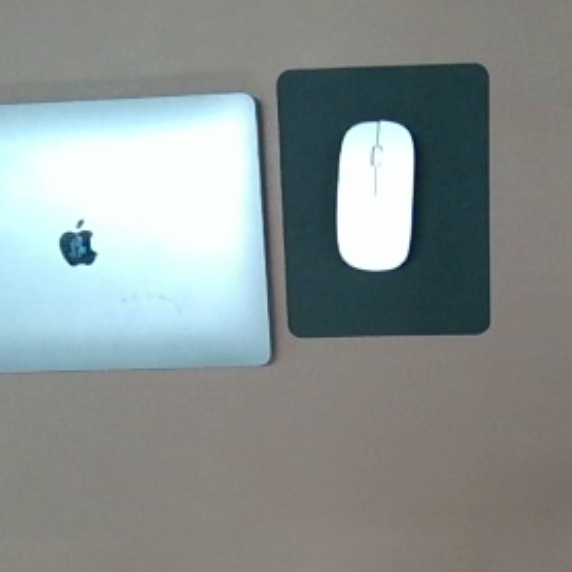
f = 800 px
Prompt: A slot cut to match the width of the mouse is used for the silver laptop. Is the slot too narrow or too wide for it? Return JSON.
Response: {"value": "too narrow"}

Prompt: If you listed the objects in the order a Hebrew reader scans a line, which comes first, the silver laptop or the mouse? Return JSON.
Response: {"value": "the mouse"}

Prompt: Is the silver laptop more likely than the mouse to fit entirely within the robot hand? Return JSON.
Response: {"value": "no"}

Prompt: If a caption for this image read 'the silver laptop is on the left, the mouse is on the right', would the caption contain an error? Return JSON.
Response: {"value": "no"}

